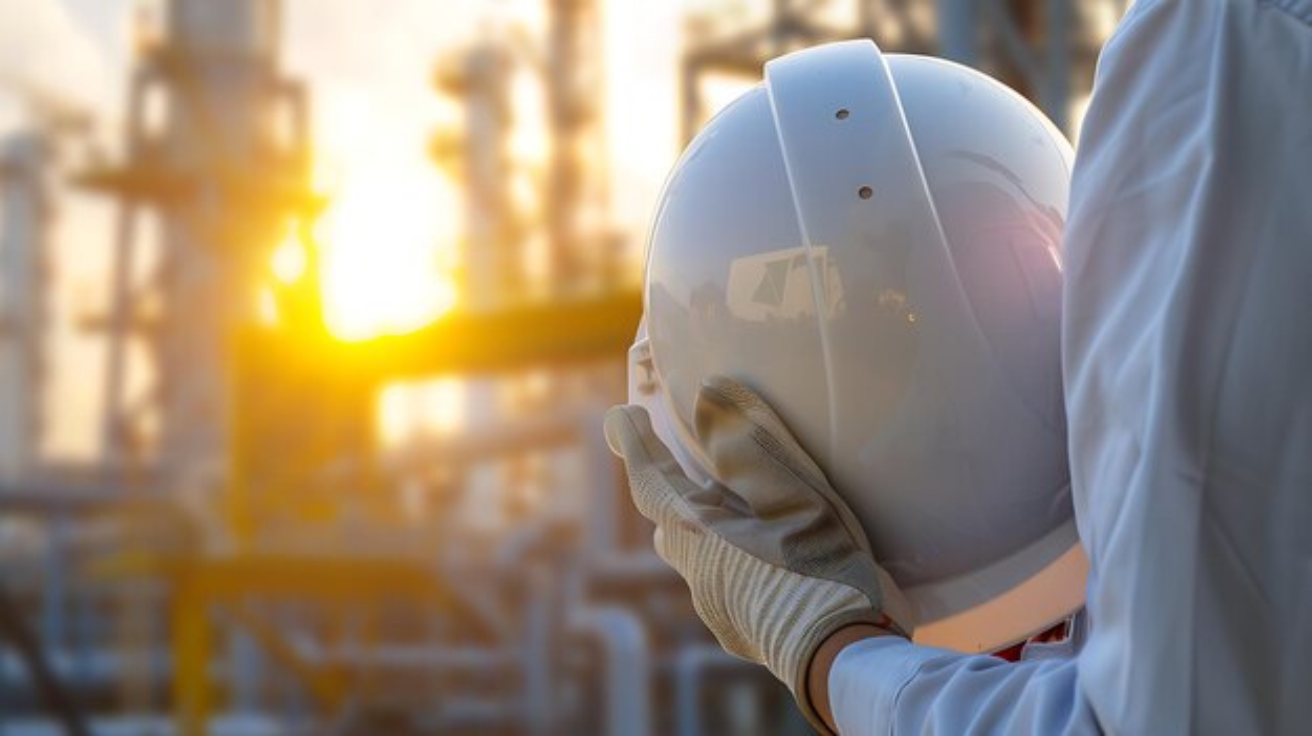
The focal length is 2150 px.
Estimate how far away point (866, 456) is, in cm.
91.8
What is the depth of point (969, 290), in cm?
90.8
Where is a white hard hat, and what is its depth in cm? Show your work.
Pixel: (885, 317)
Opposite edges: (776, 61), (1019, 640)
Span in pixels = sqrt((1019 - 776)^2 + (640 - 61)^2) = 628 px
True span: about 27.0 cm
Depth = focal length * true span / span in pixels = 2150 * 27.0 / 628 = 92.4 cm
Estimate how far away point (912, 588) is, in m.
0.946
